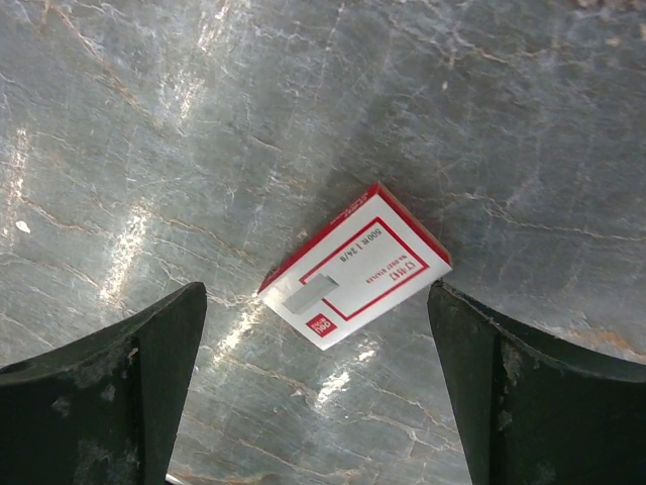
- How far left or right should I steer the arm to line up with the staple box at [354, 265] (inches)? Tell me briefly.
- 0.6 inches right to line up with the staple box at [354, 265].
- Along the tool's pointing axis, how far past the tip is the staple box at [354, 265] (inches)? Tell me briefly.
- 0.2 inches from the fingertips.
